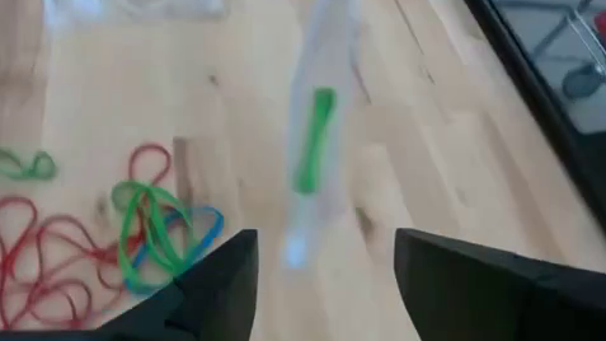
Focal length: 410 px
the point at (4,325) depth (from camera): 8.8 inches
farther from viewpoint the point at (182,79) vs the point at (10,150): The point at (182,79)
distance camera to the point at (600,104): 62.8 inches
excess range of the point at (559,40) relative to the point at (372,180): 40.0 inches
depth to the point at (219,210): 11.5 inches
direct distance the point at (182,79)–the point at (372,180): 7.1 inches
